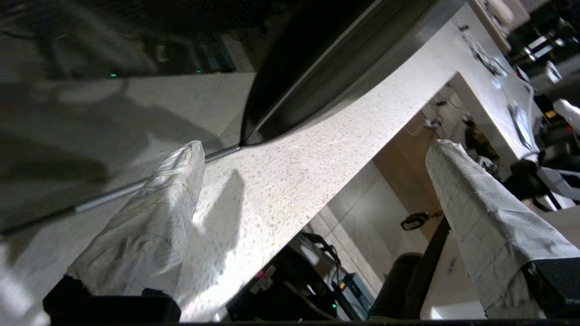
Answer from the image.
What distance separates the spot at <451, 246> from the spot at <256, 223> in cm? Leave out the unit.
38.3
I want the depth gap: how far behind the spot at <110, 176> is the spot at <397, 98> in cm? Leave out the unit.
27.3
Between the spot at <96, 187> and the spot at <213, 301>, what's the distance in cm? Leave out the unit.
12.8
Need the camera-distance difference: the spot at <256, 223> minus the spot at <96, 187>. [cm] Leave out the unit.
6.1
The spot at <137, 159> and the spot at <397, 98>: distance in cm? Leave out the unit.
42.2
How far into the scene is the spot at <451, 246>, counting from the camera in cm? Leave out the unit.
50.0
Distance of the spot at <137, 159> from the lens in cm? Leave out the unit.
25.0
